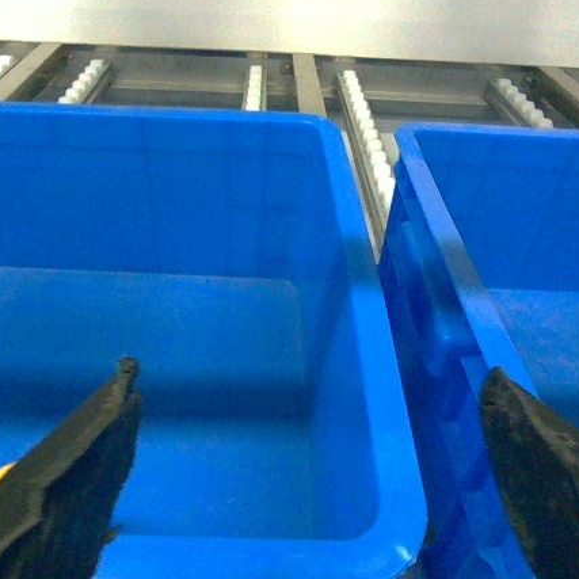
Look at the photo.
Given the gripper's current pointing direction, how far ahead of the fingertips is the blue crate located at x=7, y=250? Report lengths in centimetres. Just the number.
34.4
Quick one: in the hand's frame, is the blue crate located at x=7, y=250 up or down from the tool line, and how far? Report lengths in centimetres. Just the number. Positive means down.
15.6
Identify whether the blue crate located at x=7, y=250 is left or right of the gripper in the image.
left
